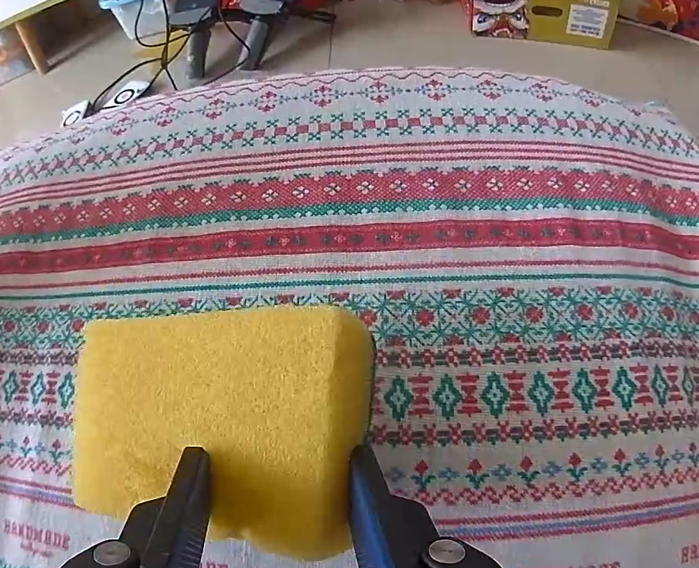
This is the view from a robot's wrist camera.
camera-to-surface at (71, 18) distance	96 cm
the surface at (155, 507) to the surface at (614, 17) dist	95 cm
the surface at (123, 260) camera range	21 cm
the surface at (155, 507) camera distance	9 cm
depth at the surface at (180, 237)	21 cm
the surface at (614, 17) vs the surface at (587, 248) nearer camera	the surface at (587, 248)
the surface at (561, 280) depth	19 cm
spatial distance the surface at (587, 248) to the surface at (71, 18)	128 cm
